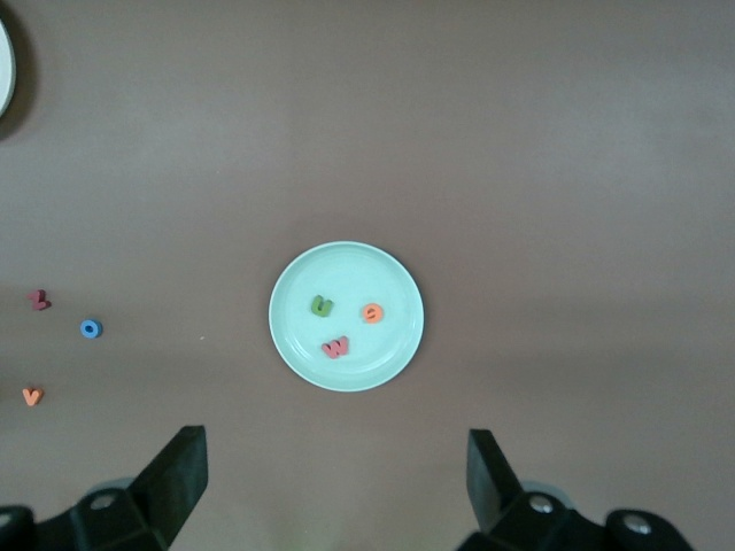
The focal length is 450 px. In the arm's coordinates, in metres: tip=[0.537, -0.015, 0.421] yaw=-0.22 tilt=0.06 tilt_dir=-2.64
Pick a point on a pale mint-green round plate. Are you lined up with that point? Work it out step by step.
Pale mint-green round plate: at (353, 274)
Spot straight below the gripper: (372, 274)
Error right in the picture ≈ -0.025 m
Error up in the picture ≈ 0.000 m
Picture right, in the arm's axes = (cos(yaw), sin(yaw)) = (cos(-0.22), sin(-0.22)) = (0.976, -0.218)
Picture up, in the arm's axes = (-sin(yaw), cos(yaw)) = (0.218, 0.976)
Move = error right · picture right + error up · picture up = -0.025 · (0.976, -0.218) + 0.000 · (0.218, 0.976) = (-0.024, 0.005) m
Goal = tip + move = (0.537, -0.015) + (-0.024, 0.005) = (0.513, -0.010) m
Length of the move = √((-0.024)² + 0.005²) = 0.025 m
Lined up (within 0.02 m)? 0.025 ≥ 0.02, so no
